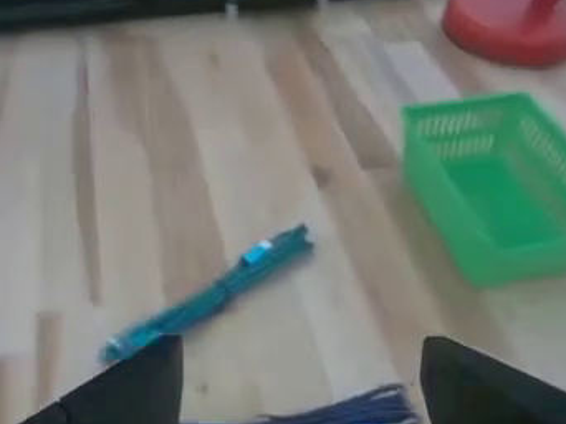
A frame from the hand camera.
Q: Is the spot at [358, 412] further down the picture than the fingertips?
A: yes
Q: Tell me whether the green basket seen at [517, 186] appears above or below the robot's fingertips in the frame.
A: above
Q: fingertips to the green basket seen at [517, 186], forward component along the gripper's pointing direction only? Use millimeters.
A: 340mm
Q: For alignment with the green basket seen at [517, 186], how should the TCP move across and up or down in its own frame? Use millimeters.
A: 207mm to the right; 40mm down
